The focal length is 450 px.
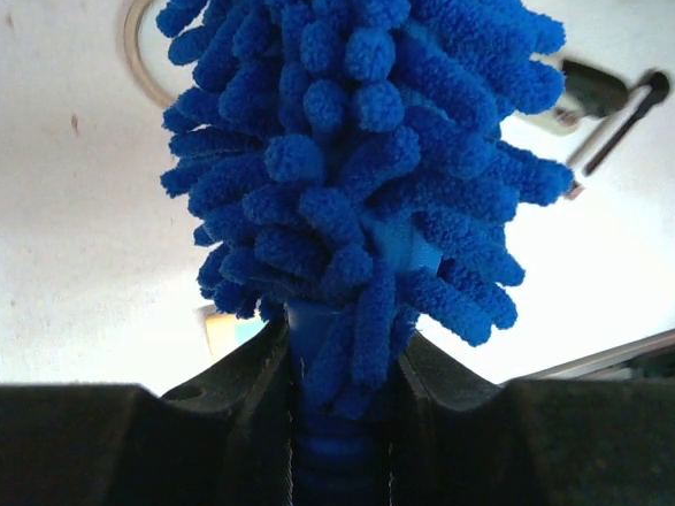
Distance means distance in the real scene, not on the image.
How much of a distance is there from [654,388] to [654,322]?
0.507 m

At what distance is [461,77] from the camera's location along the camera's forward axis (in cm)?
7.8

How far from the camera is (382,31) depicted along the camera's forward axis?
0.075 meters

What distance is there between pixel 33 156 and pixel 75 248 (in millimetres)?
58

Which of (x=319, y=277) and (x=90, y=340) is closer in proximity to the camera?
(x=319, y=277)

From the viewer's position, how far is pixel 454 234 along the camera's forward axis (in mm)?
87

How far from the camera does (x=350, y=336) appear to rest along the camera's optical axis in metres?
0.092

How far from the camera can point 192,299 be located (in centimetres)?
29.6

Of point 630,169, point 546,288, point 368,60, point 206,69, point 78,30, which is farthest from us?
point 630,169

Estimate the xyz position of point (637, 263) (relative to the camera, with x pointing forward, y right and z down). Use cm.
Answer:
(43.1, 29.2, 1.1)

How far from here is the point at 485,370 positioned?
37.6 cm

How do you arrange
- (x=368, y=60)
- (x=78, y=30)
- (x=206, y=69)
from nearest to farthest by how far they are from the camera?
(x=368, y=60)
(x=206, y=69)
(x=78, y=30)

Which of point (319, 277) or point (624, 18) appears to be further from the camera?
point (624, 18)

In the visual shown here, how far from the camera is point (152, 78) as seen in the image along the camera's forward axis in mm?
281

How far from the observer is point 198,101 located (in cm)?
9.8

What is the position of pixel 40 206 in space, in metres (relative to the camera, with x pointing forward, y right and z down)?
(0.266, -0.174, -0.027)

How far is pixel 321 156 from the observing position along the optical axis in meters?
0.083

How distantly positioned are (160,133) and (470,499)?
28.5 centimetres

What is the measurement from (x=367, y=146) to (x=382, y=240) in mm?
19

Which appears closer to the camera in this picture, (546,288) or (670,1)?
(546,288)

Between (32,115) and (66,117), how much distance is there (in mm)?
17

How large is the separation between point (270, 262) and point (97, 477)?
0.061 m

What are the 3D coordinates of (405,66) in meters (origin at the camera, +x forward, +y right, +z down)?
(0.079, 0.012, -0.033)
